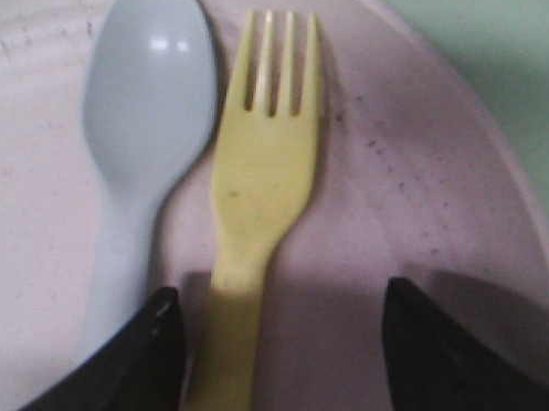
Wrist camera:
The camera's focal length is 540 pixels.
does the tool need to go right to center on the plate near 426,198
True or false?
true
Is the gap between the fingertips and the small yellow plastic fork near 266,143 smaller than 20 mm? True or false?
false
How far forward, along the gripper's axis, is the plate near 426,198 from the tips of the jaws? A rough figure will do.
roughly 1 in
